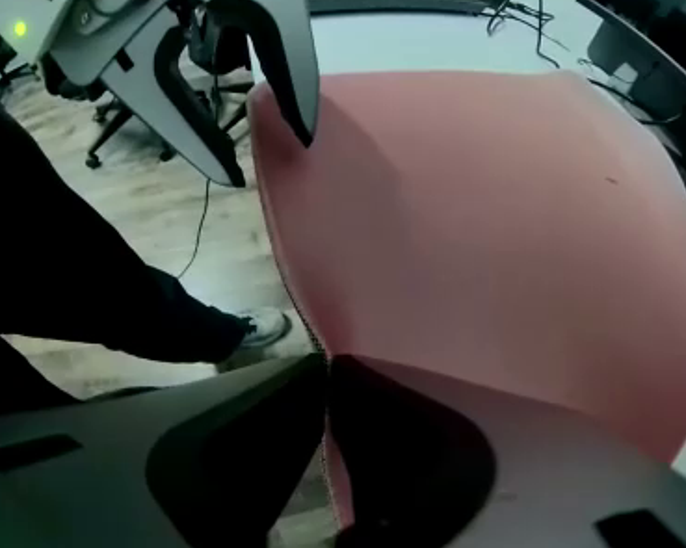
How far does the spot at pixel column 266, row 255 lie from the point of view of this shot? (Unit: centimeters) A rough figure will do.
It's roughly 101cm from the lens.

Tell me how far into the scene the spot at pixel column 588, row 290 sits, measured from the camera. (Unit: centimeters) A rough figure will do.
Around 16cm.

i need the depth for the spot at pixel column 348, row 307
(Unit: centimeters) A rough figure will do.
Estimated at 15cm.

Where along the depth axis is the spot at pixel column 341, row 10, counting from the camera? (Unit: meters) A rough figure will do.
Estimated at 0.28m.

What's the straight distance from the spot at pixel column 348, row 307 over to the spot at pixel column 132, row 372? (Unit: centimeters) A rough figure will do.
It's about 99cm.

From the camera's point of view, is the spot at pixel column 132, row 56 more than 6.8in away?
no

